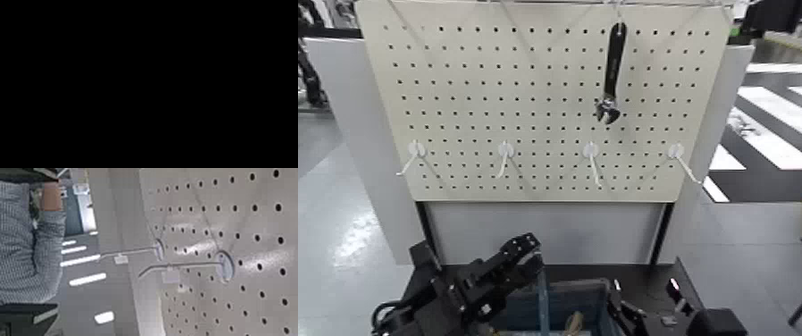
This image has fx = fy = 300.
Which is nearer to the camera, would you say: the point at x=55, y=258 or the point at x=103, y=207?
The point at x=55, y=258.
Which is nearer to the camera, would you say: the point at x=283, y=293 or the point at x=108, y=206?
The point at x=283, y=293.
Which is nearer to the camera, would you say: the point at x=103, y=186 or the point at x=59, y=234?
The point at x=59, y=234.
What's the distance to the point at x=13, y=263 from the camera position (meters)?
1.22 meters.
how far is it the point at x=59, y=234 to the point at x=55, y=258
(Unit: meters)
0.10 meters.
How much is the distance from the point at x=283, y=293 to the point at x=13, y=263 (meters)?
1.15 meters.
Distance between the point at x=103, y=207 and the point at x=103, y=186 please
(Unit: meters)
0.17 meters.
